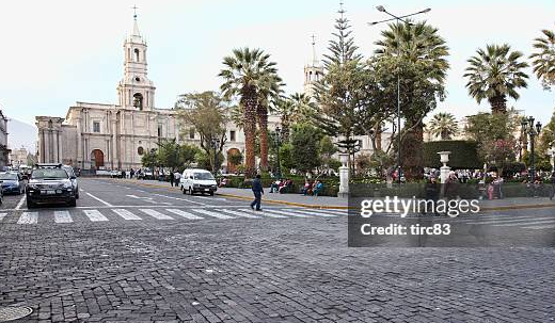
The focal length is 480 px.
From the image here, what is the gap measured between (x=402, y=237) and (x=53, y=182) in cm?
1432

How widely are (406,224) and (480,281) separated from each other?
8630mm

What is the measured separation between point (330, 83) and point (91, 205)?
2126 centimetres

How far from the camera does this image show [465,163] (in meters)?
47.9

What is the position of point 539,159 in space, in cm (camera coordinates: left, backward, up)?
(-3226, -5861, 27)

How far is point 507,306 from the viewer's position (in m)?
5.89

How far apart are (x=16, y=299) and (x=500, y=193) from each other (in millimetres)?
26563

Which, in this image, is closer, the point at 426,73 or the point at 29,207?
the point at 29,207

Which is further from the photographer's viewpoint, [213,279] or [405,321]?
[213,279]

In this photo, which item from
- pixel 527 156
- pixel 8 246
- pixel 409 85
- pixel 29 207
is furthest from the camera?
pixel 527 156

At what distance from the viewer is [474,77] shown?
129 feet

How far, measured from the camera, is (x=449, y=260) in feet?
29.4

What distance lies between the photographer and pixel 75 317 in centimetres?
556

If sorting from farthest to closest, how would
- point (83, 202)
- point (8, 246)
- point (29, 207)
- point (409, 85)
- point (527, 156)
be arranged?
point (527, 156) → point (409, 85) → point (83, 202) → point (29, 207) → point (8, 246)

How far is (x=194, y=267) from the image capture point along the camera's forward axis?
8.34 meters

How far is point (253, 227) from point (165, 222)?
3.09m

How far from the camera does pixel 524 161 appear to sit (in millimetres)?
51804

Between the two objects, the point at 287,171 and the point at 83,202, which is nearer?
the point at 83,202

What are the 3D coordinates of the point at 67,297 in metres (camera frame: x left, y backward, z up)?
(2.73, -6.38, -1.77)

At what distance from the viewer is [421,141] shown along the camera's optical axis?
120 ft

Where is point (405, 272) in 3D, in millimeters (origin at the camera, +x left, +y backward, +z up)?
(-2101, -7927, -1825)

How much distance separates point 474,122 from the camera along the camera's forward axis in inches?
1743

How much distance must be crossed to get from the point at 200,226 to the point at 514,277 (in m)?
9.05
